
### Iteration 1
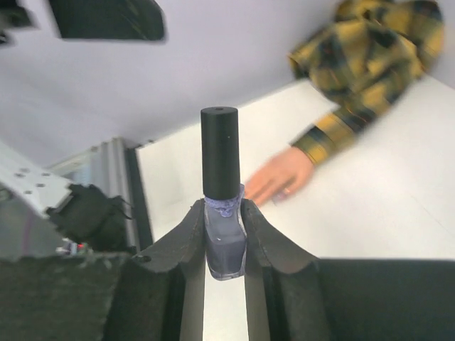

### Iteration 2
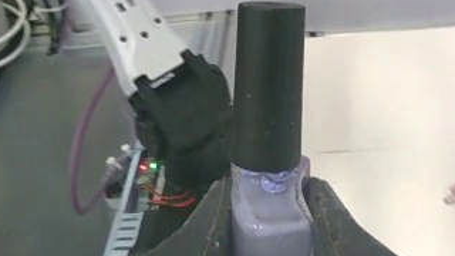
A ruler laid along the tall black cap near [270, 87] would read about 34 mm.
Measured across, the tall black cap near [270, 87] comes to 14 mm.
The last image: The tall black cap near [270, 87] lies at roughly 111 mm from the camera.
